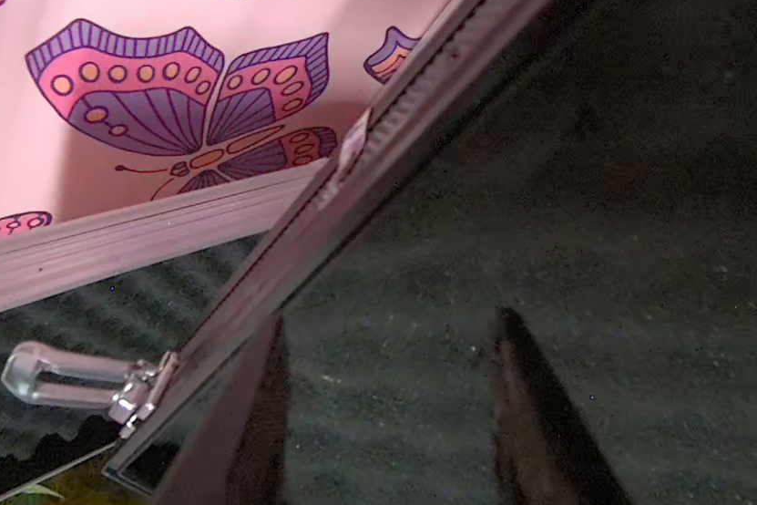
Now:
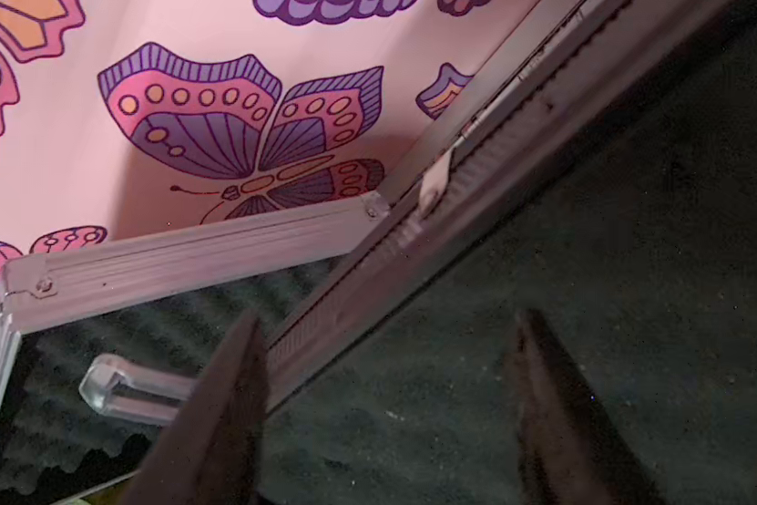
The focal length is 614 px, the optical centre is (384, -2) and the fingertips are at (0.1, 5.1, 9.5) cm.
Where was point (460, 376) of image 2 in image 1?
[391, 334]
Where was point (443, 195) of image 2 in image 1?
[359, 154]
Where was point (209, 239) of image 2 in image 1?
[152, 216]
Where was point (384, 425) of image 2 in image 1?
[322, 388]
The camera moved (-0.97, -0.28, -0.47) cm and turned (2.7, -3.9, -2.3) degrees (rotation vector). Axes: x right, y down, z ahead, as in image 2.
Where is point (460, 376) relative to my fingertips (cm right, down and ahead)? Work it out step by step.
Same point in image 1: (391, 334)
Lens distortion: small
With the camera's turn undone = (391, 334) rotated by (-2.7, 3.9, 2.3) degrees = (419, 374)
Parallax in x = 419 − 460 = -41 px
Pixels from centre = 419 − 384 = 35 px
Depth = (focal length × move right − pixels from centre × move ahead) / parallax = (614 × (-0.97) − 35 × (-0.47)) / (-41) = (-595.58 − (-16.45)) / (-41) = -579.13 / (-41) = 14.1 cm
Right of the camera ≈ 1.8 cm
Down from the camera ≈ 8.1 cm
Offset = (right, down, depth) − fingertips = (1.8, 8.1, 14.1) − (0.1, 5.1, 9.5) = (1.7, 3.0, 4.6) cm
Would closing now pinch that exact spot? no
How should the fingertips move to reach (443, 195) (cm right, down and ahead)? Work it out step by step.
Same point in image 1: (359, 154)
Lens distortion: small
With the camera's turn undone = (359, 154) rotated by (-2.7, 3.9, 2.3) degrees = (394, 185)
Parallax in x = 394 − 443 = -49 px
Pixels from centre = 394 − 384 = 10 px
Depth = (focal length × move right − pixels from centre × move ahead) / parallax = (614 × (-0.97) − 10 × (-0.47)) / (-49) = (-595.58 − (-4.7)) / (-49) = -590.88 / (-49) = 12.1 cm
Right of the camera ≈ 1.2 cm
Down from the camera ≈ 3.6 cm
Offset = (right, down, depth) − fingertips = (1.2, 3.6, 12.1) − (0.1, 5.1, 9.5) = (1.1, -1.5, 2.6) cm
Would closing now pinch that exact spot? no
